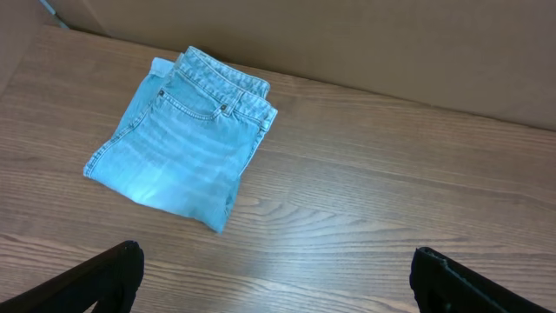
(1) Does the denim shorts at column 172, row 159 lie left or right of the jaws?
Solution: Left
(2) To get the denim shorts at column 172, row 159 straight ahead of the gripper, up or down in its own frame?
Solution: Down
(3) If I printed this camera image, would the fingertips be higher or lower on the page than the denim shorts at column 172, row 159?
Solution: Lower
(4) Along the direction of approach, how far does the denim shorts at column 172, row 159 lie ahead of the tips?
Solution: 33.2 cm
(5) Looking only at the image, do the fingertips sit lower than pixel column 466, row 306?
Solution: No
